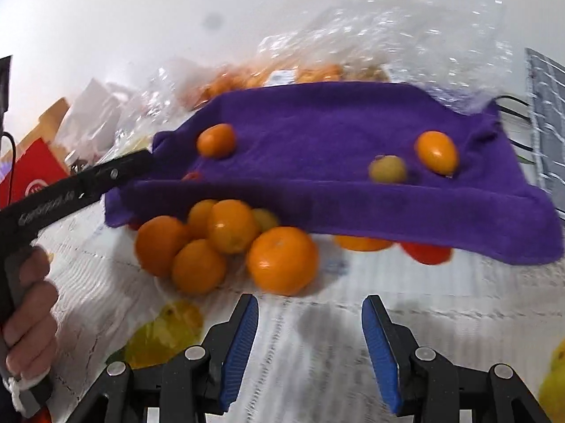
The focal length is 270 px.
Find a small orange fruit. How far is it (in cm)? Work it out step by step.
Location: (283, 257)
Endpoints: (256, 283), (310, 237)
Size in the image = √((310 − 256)² + (283 − 237)²) = 71 px
Actual size ≈ 4.0 cm
Distance = focal length × actual size / size in the image = 270 × 4.0 / 71 = 15.2 cm
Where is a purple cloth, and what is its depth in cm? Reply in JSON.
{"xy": [308, 141], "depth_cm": 26.4}
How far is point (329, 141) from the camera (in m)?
0.260
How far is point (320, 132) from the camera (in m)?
0.275
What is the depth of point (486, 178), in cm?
18.6
